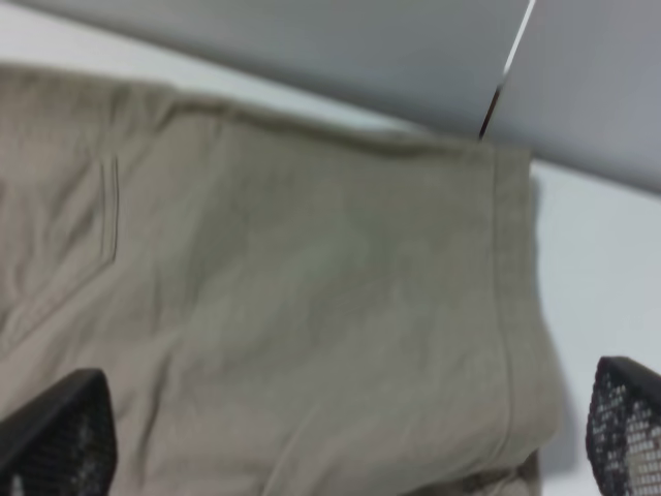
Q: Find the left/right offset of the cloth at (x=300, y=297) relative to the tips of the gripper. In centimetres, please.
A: 2.0 cm to the left, roughly.
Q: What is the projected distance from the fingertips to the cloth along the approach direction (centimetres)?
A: Around 21.8 cm to go.
